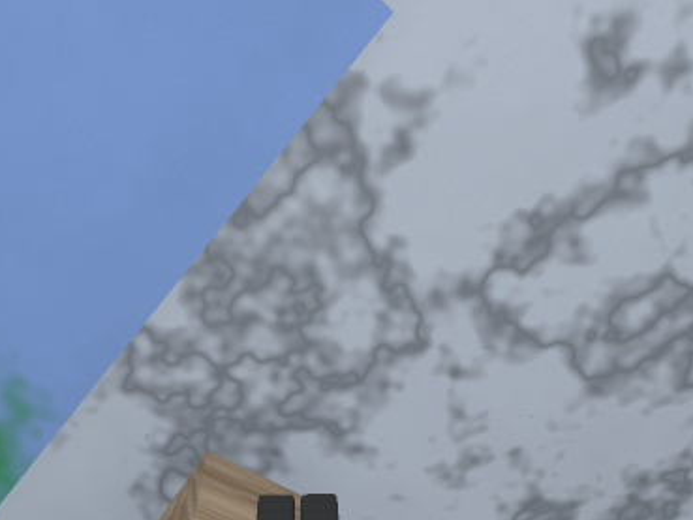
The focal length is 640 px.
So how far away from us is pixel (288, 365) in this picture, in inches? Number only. 6.7
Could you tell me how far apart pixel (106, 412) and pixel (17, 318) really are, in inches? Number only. 1.4
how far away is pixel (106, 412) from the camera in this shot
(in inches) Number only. 6.8
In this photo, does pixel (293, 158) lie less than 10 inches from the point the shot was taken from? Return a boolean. True
